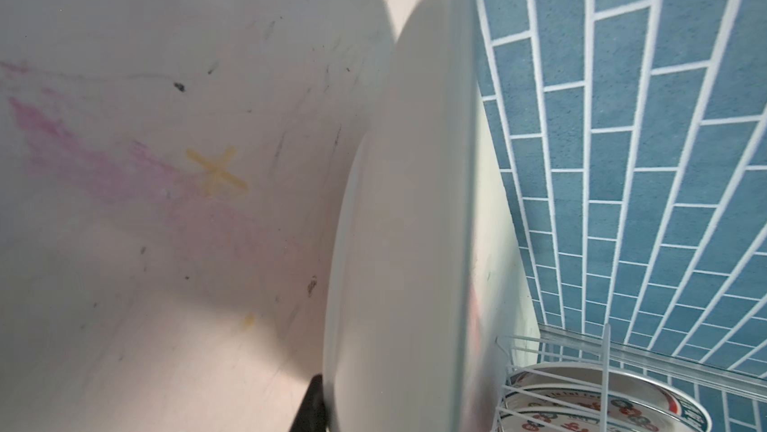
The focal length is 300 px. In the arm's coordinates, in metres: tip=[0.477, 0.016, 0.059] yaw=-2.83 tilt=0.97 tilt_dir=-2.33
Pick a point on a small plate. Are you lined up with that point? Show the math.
Small plate: pixel (528, 429)
Spot straight below the gripper: (256, 342)
Offset right in the picture ≈ 0.285 m
Offset up in the picture ≈ -0.177 m
Picture right, in the arm's axes = (cos(yaw), sin(yaw)) = (cos(-2.83), sin(-2.83)) = (-0.952, -0.307)
Picture up, in the arm's axes = (-sin(yaw), cos(yaw)) = (0.307, -0.952)
Move = offset right × picture right + offset up × picture up = 0.285 × (-0.952, -0.307) + (-0.177) × (0.307, -0.952) = (-0.326, 0.081) m
New position = tip + move = (0.477, 0.016) + (-0.326, 0.081) = (0.151, 0.097) m
Distance to move = √((-0.326)² + 0.081²) = 0.336 m
Lined up (within 0.02 m)? 0.336 ≥ 0.02, so no
